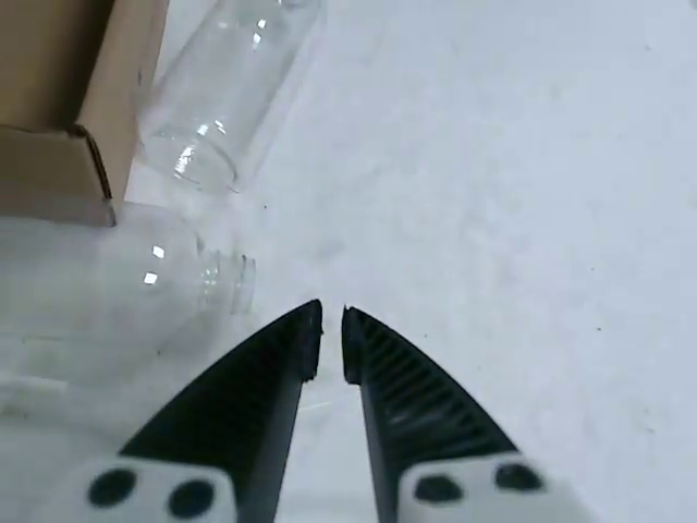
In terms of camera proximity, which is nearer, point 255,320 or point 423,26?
point 255,320

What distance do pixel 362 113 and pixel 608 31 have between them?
210 mm

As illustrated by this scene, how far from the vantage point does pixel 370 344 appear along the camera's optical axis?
0.402ft

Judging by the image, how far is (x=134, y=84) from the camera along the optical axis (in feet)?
0.591

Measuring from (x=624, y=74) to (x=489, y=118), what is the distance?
0.123 m

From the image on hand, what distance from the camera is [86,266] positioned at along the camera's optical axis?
0.563 feet

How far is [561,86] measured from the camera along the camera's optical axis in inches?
11.32

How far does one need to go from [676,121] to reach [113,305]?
334 mm

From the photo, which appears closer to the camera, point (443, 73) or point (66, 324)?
point (66, 324)

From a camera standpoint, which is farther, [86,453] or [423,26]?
[423,26]

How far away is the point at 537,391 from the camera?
0.201m

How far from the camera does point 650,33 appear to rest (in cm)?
34.7

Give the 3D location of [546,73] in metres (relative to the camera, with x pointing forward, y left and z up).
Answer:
(0.289, -0.110, 0.110)

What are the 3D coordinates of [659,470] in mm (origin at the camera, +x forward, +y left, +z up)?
(203, -125, -86)

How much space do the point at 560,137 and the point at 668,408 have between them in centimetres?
14.4

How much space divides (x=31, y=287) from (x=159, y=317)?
0.042m

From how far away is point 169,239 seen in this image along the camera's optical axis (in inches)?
7.20

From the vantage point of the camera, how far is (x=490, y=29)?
29.0 cm

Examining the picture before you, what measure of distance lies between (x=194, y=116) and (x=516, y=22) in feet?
0.689

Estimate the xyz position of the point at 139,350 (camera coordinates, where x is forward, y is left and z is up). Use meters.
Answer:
(0.166, 0.073, -0.030)

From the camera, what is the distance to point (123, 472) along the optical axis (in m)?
0.075
